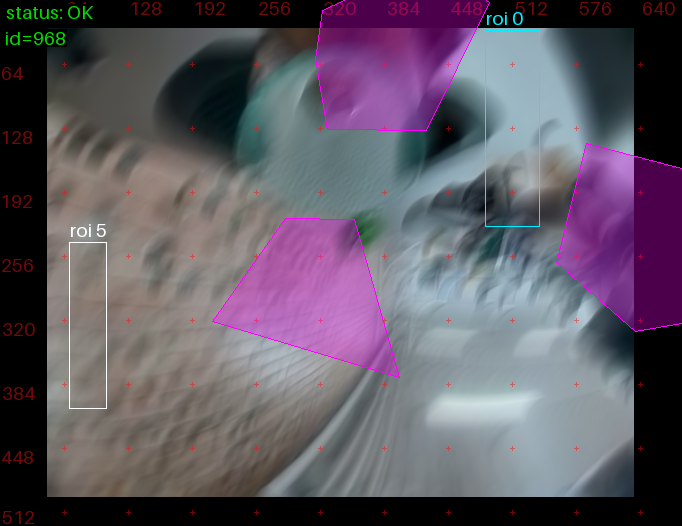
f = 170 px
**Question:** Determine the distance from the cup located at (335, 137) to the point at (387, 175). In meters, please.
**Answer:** 0.042 m

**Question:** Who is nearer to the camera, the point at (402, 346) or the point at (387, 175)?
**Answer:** The point at (387, 175)

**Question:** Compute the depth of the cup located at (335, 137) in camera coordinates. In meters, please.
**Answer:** 0.093 m

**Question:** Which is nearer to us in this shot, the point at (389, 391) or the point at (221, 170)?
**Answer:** The point at (221, 170)

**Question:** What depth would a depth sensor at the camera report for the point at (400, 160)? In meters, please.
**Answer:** 0.085 m

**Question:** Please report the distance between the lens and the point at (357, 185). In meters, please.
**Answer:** 0.097 m

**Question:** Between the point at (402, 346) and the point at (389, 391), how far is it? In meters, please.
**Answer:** 2.176 m

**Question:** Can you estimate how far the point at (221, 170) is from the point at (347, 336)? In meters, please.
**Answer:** 1.419 m

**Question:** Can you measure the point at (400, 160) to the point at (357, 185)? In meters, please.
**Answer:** 0.029 m

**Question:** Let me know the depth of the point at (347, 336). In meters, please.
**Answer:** 1.406 m

